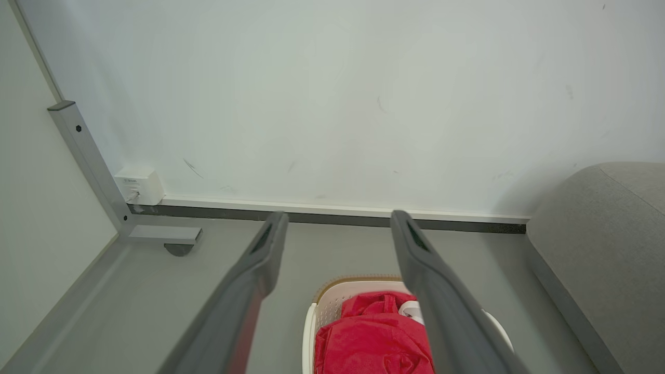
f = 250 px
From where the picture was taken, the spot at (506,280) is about 660 mm away.
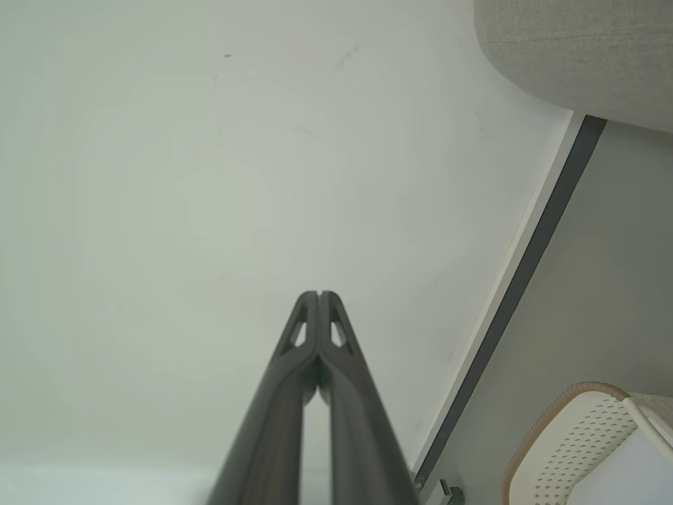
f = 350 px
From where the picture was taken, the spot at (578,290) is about 588 mm away.
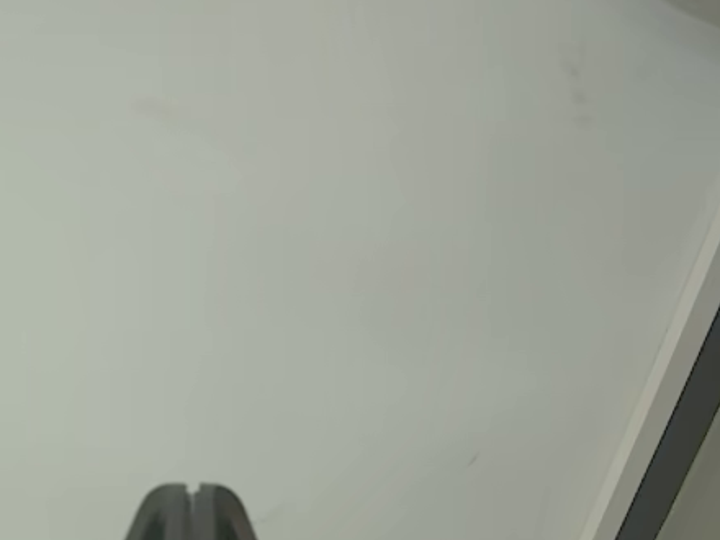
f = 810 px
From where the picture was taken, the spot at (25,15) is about 499 mm away.
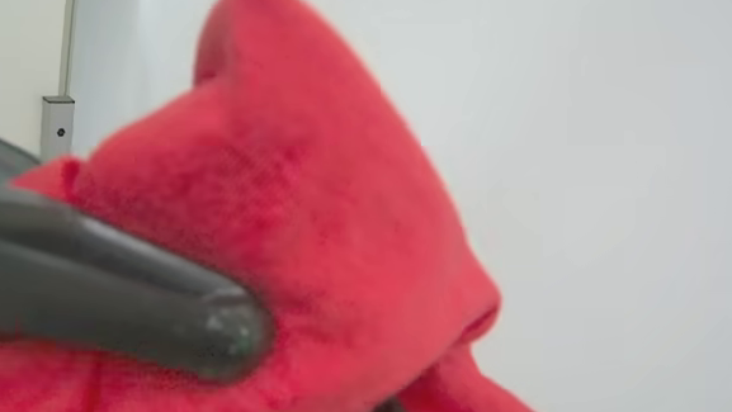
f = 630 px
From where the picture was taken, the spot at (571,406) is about 616 mm away.
